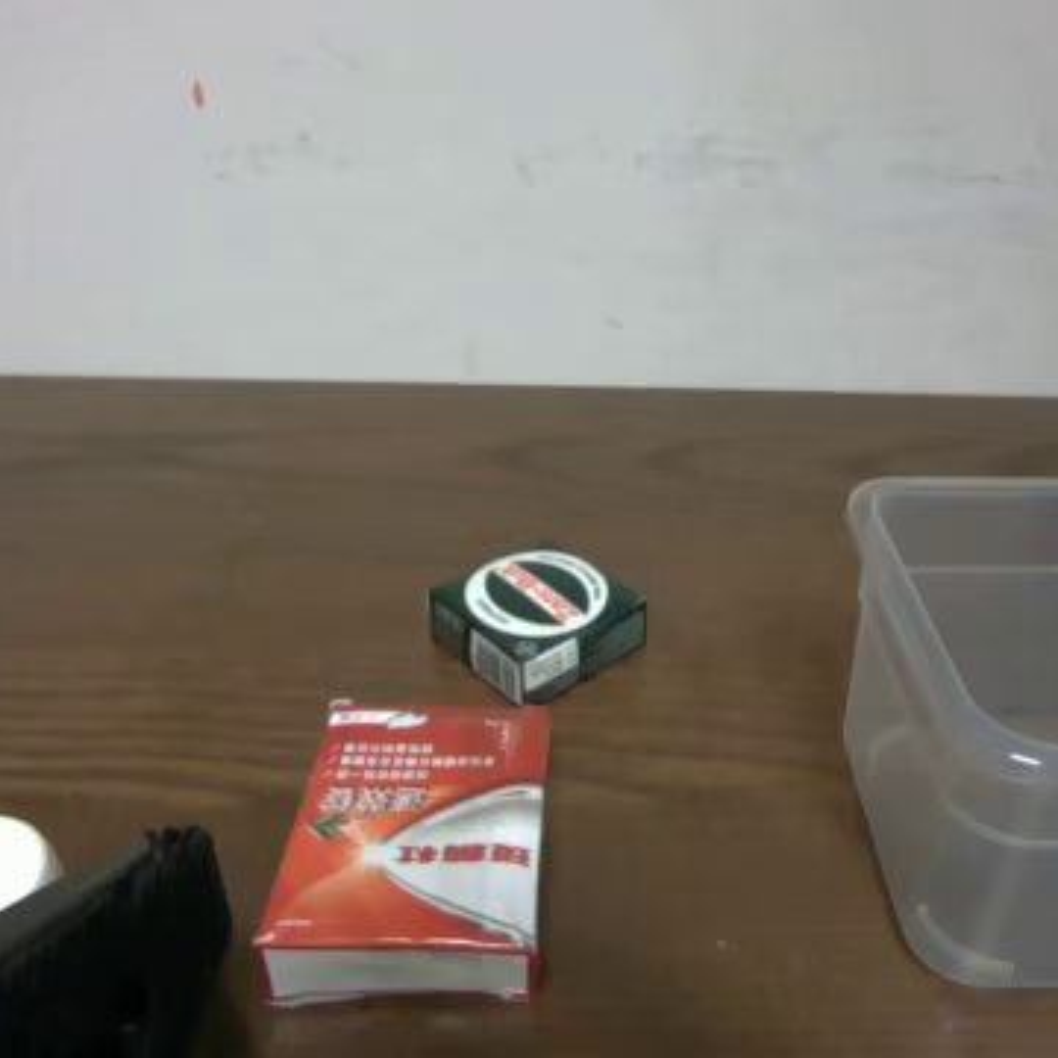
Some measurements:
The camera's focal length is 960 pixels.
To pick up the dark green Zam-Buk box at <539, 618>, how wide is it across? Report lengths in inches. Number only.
3
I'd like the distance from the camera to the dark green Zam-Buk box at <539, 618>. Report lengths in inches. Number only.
14
